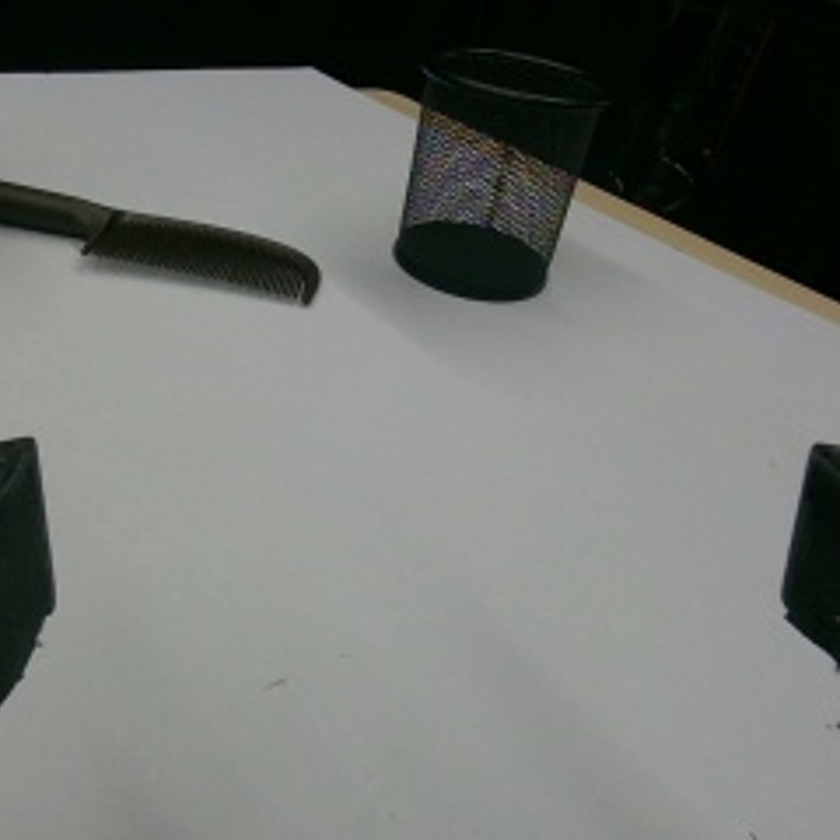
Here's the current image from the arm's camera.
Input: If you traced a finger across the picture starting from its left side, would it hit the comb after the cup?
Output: no
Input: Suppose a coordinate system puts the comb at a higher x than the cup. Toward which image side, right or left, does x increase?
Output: left
